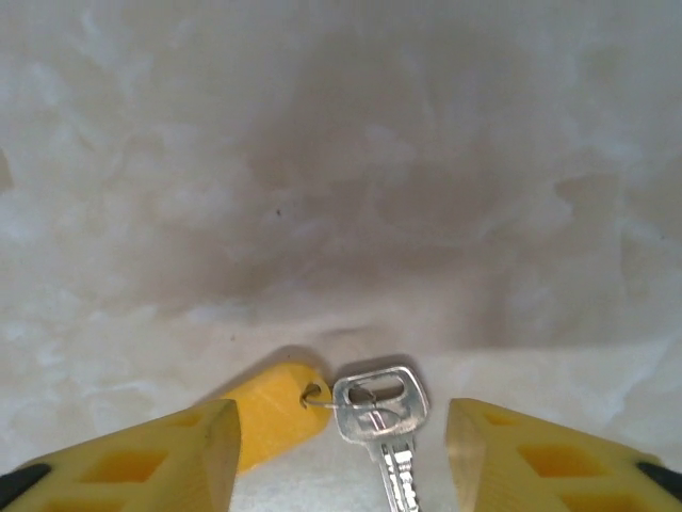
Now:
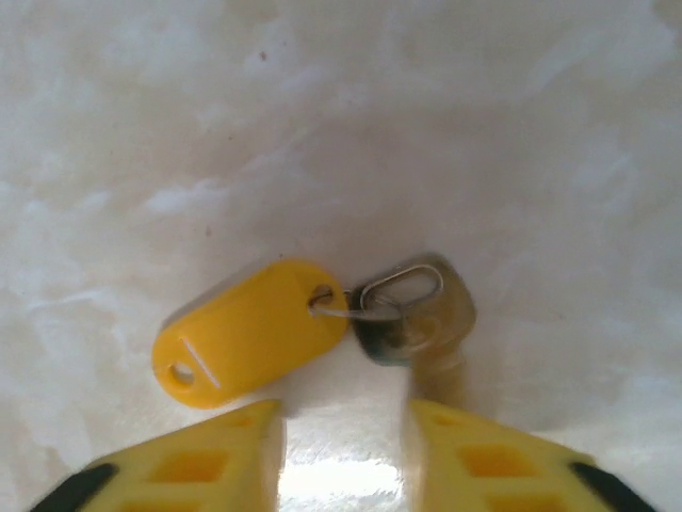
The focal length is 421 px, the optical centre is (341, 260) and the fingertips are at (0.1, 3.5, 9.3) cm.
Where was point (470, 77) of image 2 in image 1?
[429, 231]
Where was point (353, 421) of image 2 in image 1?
[344, 491]
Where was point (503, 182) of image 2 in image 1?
[455, 305]
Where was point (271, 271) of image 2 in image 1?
[275, 370]
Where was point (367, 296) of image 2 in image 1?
[347, 390]
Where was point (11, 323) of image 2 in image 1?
[69, 406]
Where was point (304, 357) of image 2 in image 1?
[297, 439]
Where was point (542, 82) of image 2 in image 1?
[481, 236]
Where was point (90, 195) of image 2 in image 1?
[142, 307]
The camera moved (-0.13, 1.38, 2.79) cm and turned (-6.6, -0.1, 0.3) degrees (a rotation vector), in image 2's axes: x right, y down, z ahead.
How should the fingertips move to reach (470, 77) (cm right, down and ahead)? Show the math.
In image 1: (429, 231)
Lens distortion: small
Without the rotation = (429, 231) rotated by (6.6, 0.1, -0.3) degrees = (431, 181)
Shift in y = 181 - 77 = 104 px
Pixels from centre = 181 - 260 = -79 px
Depth = (focal length × move down - pixels from centre × move ahead) / shift = (421 × 1.38 - (-79) × 2.79) / 104 = (580.98 - (-220.41)) / 104 = 801.39 / 104 = 7.7 cm
Right of the camera = (x - centre x) × depth / focal length = (470 - 341) × 7.7 / 421 = 2.4 cm
Down from the camera = (y - centre y) × depth / focal length = (77 - 260) × 7.7 / 421 = -3.3 cm
From the fingertips = (right, down, depth) - fingertips = (2.4, -3.3, 7.7) - (0.1, 3.5, 9.3) = (2.3, -6.8, -1.6) cm
If I closed now, would that point be between the fingertips? no
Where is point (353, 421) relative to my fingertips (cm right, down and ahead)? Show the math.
In image 1: (344, 491)
Lens distortion: small
Without the rotation = (344, 491) rotated by (6.6, 0.1, -0.3) degrees = (346, 431)
Shift in y = 431 - 421 = 10 px
Pixels from centre = 431 - 260 = 171 px
Depth = (focal length × move down - pixels from centre × move ahead) / shift = (421 × 1.38 - 171 × 2.79) / 10 = (580.98 - 477.09) / 10 = 103.89 / 10 = 10.4 cm
Right of the camera = (x - centre x) × depth / focal length = (353 - 341) × 10.4 / 421 = 0.3 cm
Down from the camera = (y - centre y) × depth / focal length = (421 - 260) × 10.4 / 421 = 4.0 cm
From the fingertips = (right, down, depth) - fingertips = (0.3, 4.0, 10.4) - (0.1, 3.5, 9.3) = (0.2, 0.5, 1.1) cm
If I closed now, would that point be between the fingertips? maybe
